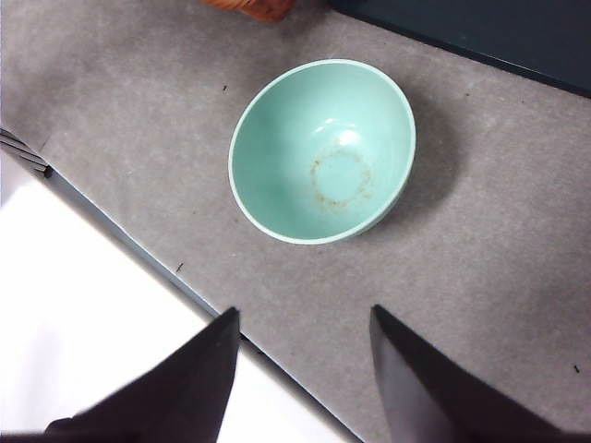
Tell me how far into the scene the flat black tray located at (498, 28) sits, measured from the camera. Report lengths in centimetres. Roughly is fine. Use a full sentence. Along the camera's viewing axis, the flat black tray located at (498, 28) is 28 centimetres out.
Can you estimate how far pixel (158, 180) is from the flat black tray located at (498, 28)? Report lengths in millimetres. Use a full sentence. The segment joining the flat black tray located at (498, 28) and pixel (158, 180) has a length of 287 millimetres.
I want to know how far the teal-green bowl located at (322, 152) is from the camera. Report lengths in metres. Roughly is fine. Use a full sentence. The teal-green bowl located at (322, 152) is at a depth of 0.31 metres.
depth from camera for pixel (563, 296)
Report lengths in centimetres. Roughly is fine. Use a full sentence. Pixel (563, 296) is at a depth of 24 centimetres.
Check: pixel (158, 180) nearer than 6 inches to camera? Nope.
